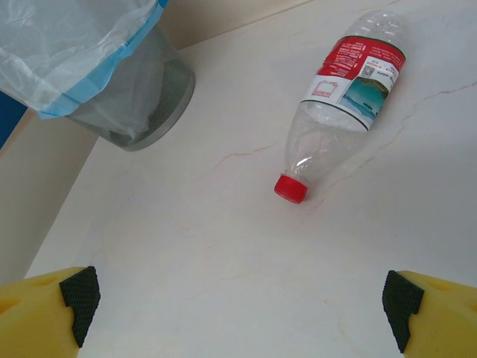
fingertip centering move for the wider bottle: 4.3 inches to the right / 0.9 inches up
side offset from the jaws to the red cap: 1.9 inches to the right
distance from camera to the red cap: 11.4 inches
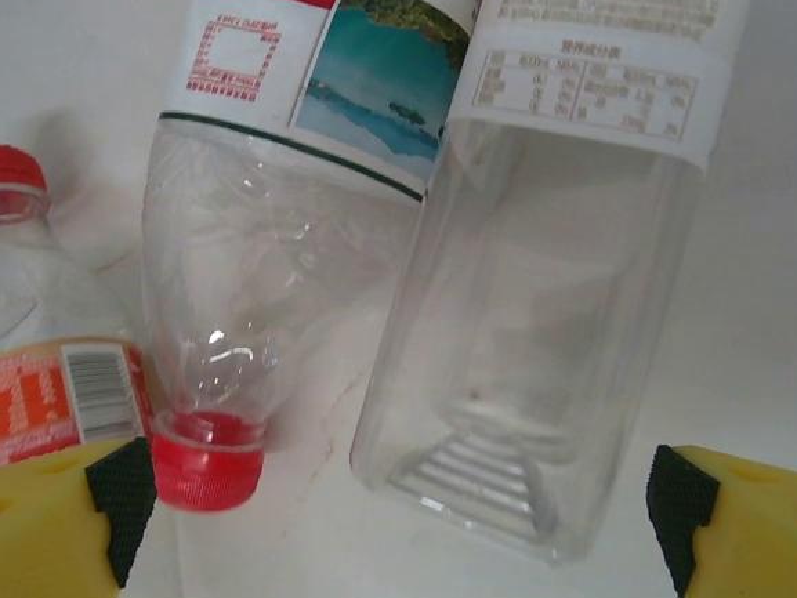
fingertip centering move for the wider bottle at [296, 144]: 1.0 inches to the left / 1.7 inches up
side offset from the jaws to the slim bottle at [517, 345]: 1.3 inches to the right
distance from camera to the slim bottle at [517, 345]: 6.1 inches
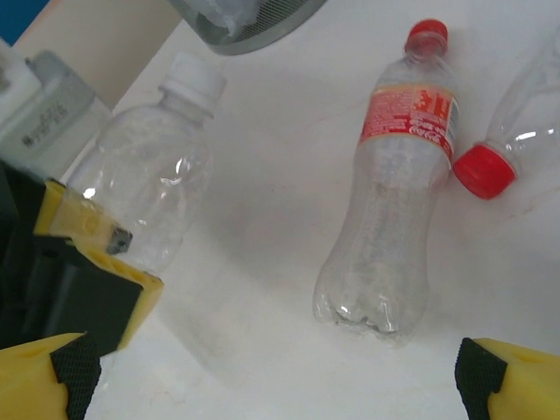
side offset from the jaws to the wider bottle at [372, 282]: 2.0 inches to the right
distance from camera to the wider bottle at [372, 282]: 7.6 inches
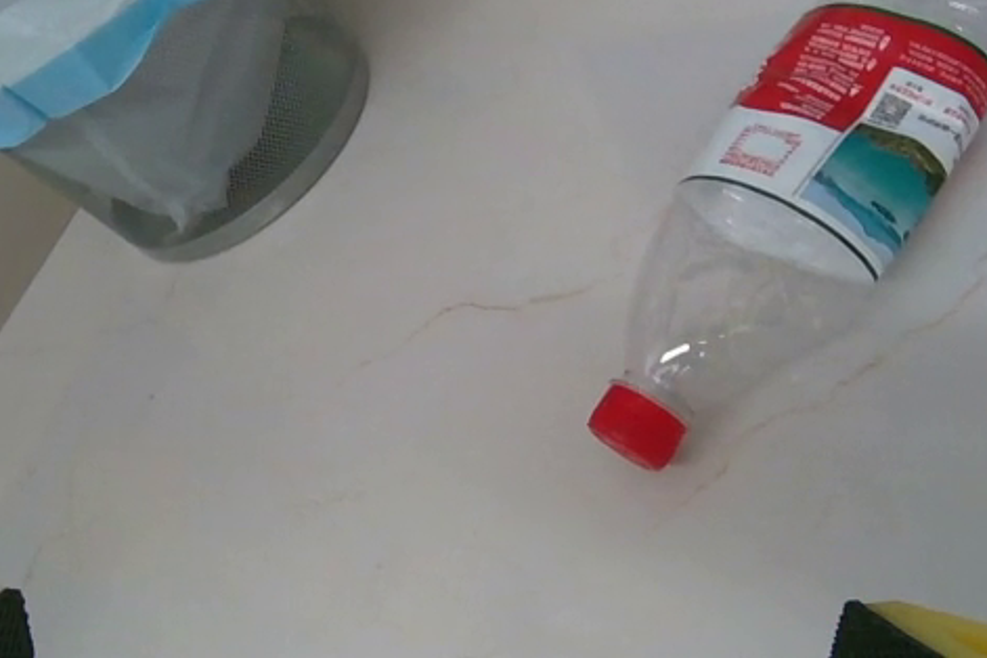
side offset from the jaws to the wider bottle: 5.5 inches to the right
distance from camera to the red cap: 11.1 inches
